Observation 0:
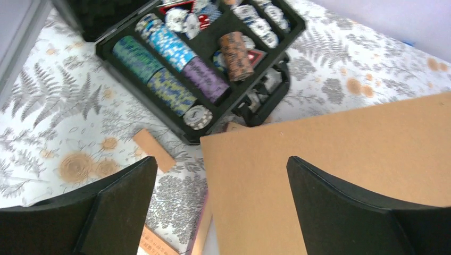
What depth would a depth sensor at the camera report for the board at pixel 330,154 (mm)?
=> 274
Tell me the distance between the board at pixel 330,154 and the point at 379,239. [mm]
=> 228
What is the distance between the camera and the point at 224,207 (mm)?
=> 269
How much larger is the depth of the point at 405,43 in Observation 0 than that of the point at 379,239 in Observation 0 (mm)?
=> 537
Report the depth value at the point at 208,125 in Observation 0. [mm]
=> 349
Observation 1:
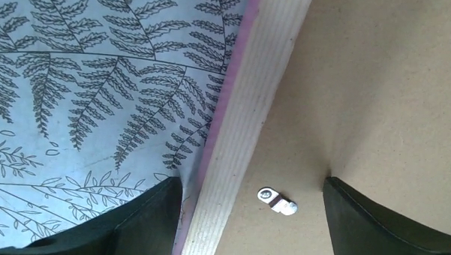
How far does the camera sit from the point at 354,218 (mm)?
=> 95
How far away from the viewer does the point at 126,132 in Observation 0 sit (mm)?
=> 362
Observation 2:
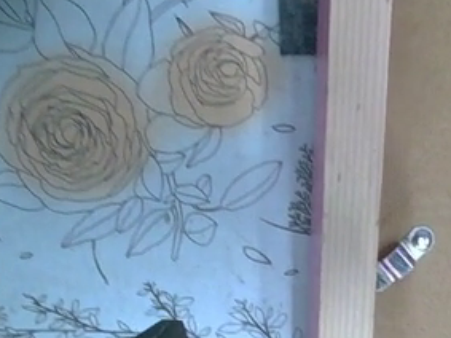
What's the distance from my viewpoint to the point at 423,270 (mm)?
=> 199
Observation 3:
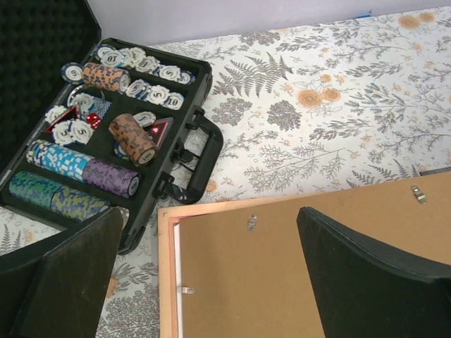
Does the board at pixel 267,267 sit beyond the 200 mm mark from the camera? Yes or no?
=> yes
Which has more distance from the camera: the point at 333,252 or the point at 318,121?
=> point at 318,121
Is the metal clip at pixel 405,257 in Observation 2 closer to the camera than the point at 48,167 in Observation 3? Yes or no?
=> yes
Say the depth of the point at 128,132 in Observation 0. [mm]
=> 363
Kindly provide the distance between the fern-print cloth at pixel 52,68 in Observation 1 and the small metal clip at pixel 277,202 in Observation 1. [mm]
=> 108
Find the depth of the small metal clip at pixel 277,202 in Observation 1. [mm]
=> 151
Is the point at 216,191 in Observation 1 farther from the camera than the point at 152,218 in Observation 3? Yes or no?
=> no
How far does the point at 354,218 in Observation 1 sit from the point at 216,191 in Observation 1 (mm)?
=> 64
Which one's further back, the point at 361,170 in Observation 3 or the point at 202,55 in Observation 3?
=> point at 202,55 in Observation 3
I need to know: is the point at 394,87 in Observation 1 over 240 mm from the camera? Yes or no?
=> no
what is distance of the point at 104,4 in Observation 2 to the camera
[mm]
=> 188
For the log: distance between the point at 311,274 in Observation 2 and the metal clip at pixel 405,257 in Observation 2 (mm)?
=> 28
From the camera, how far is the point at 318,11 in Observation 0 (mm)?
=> 534
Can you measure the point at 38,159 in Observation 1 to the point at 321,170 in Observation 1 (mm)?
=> 122
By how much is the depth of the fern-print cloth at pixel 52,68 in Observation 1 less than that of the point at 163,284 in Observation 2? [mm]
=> 77
